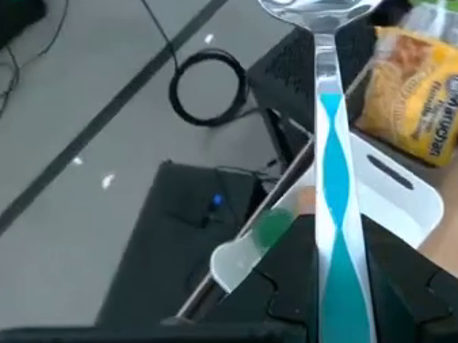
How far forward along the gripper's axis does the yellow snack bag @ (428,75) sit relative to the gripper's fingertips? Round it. About 35 centimetres
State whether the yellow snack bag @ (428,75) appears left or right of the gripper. Right
